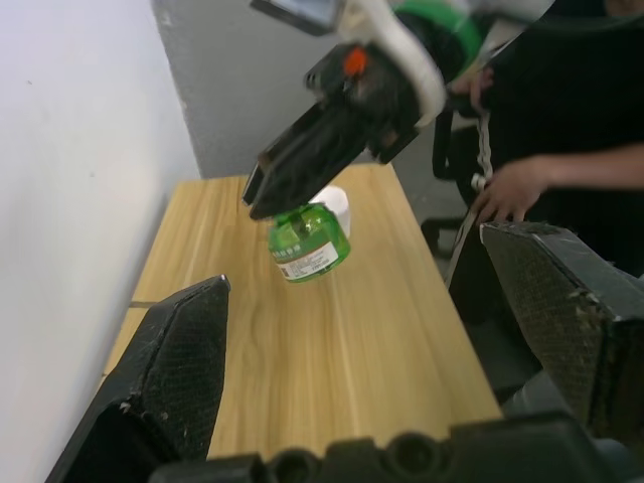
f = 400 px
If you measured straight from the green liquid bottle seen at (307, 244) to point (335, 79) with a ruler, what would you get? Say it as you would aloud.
three inches
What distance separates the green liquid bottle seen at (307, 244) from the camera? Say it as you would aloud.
nine inches
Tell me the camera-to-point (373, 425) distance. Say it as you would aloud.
eleven inches
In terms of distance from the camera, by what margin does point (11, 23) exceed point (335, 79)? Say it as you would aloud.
three inches
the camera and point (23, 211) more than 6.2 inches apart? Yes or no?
yes
